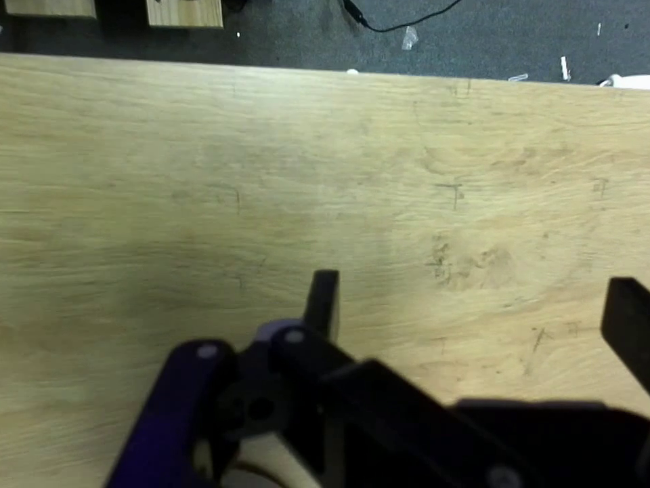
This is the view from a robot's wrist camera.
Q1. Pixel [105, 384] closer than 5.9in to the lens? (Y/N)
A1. N

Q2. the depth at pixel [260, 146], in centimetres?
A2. 31.1cm

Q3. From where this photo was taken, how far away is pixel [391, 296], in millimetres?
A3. 356mm

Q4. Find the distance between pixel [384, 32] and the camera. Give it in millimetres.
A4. 1175mm

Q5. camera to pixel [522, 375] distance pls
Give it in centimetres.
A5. 40.0cm

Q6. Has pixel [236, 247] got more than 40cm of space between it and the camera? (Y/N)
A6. N

